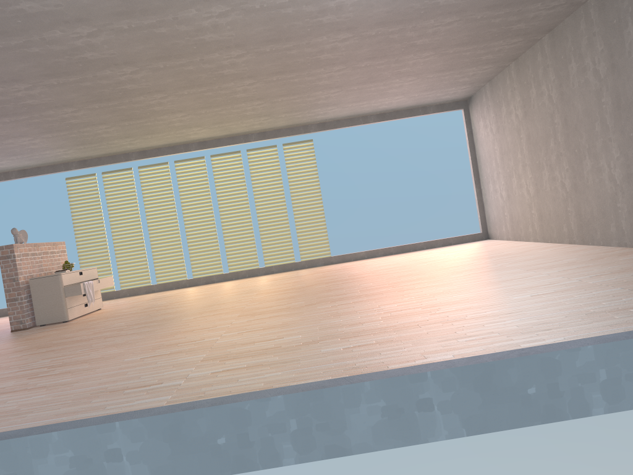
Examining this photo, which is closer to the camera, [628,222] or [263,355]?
[263,355]

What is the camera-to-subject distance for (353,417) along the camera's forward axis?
1.83 m

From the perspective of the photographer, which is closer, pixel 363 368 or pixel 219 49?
pixel 363 368

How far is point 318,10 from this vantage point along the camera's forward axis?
4.60 m

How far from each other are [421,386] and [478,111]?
26.4ft

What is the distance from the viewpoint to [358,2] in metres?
4.57

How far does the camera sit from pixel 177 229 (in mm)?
9592

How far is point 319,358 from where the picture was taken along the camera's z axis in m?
2.85

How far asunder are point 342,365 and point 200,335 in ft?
6.11

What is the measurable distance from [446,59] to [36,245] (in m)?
5.78

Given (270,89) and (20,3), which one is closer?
(20,3)

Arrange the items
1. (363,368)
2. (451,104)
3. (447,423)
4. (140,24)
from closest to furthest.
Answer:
(447,423) < (363,368) < (140,24) < (451,104)

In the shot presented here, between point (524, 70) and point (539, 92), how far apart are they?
507 mm

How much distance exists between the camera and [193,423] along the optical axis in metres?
1.83

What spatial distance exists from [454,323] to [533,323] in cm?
46

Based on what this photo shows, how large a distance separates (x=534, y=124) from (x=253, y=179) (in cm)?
468

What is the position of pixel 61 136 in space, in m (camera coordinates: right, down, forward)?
(-3.53, -1.39, 7.60)

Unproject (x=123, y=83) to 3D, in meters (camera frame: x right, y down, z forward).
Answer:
(-2.01, -1.60, 5.71)

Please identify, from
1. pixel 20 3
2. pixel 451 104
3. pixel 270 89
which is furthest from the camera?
pixel 451 104

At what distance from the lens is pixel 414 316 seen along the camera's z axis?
11.7ft

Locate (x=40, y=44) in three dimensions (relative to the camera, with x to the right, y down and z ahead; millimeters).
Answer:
(-2210, -1547, 4389)

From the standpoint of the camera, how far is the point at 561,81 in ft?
20.3

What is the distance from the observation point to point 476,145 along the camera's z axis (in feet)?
31.1
